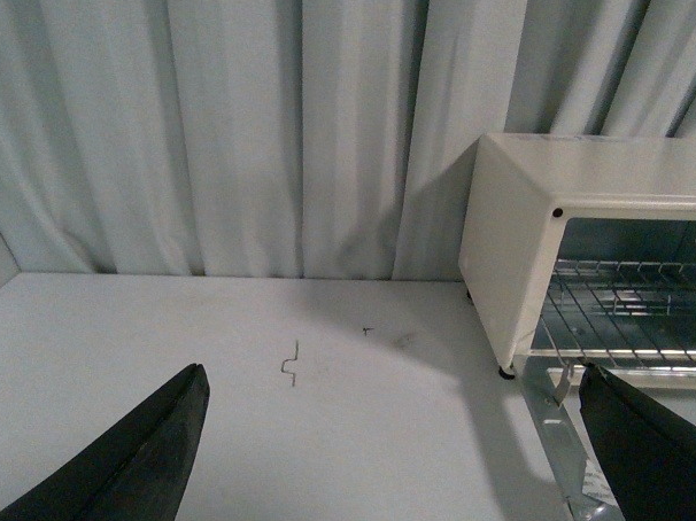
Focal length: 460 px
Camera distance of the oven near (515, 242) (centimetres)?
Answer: 41.0 centimetres.
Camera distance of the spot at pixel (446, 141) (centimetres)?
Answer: 50.8 centimetres.
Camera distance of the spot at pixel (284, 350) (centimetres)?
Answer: 49.4 centimetres.
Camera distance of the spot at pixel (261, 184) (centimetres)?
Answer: 54.1 centimetres.
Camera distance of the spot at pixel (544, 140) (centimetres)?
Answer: 49.2 centimetres.
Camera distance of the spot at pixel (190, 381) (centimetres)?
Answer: 9.0 centimetres.
